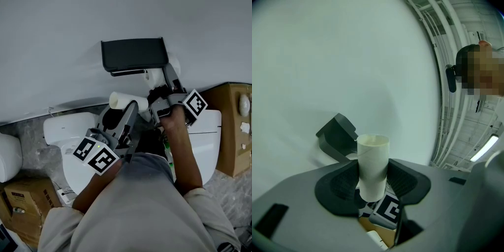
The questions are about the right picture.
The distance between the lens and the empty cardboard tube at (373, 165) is 8 centimeters.
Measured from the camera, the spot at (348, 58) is 17 centimeters away.
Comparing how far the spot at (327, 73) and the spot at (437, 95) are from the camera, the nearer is the spot at (327, 73).
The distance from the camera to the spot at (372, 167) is 8 centimeters.
